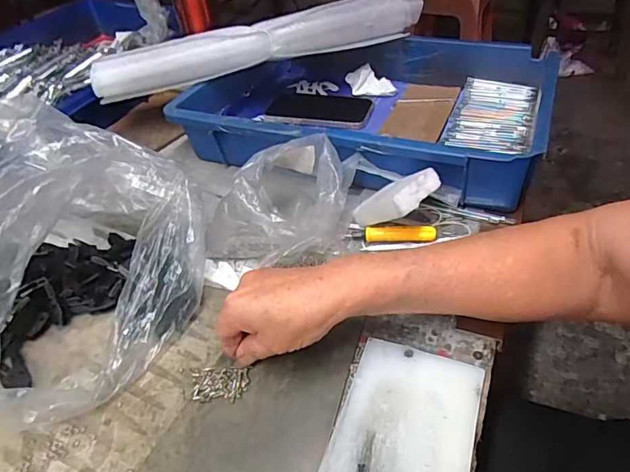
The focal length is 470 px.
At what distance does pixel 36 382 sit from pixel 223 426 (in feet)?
0.524

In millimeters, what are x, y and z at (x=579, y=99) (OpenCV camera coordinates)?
(1008, -519, 1672)

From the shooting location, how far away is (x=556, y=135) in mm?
1525

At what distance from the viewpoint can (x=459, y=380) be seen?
0.341 meters

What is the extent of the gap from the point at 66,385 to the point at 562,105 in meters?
1.786

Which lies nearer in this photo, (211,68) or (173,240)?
(173,240)

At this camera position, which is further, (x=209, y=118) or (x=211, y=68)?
(x=211, y=68)

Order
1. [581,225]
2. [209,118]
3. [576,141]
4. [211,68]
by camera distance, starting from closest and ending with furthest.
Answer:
[581,225], [209,118], [211,68], [576,141]

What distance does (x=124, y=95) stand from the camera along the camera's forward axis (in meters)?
0.582

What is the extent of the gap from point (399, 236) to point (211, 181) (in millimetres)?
248

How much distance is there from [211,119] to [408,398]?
0.361 m

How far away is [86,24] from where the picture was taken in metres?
0.882

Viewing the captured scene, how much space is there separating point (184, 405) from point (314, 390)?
0.323 ft

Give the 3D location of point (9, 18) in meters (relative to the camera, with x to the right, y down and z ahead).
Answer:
(-1.243, -0.897, 2.035)

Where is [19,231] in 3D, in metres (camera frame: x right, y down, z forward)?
(-0.226, -0.004, 0.390)

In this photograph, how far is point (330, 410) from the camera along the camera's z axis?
1.135ft

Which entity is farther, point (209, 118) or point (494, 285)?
point (209, 118)

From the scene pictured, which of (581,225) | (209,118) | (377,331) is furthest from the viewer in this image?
(209,118)

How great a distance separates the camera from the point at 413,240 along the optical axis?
0.455 m

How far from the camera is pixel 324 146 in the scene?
0.475m

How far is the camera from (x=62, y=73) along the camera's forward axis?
25.98 inches

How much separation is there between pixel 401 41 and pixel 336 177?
11.65 inches

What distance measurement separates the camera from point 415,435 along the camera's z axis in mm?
318
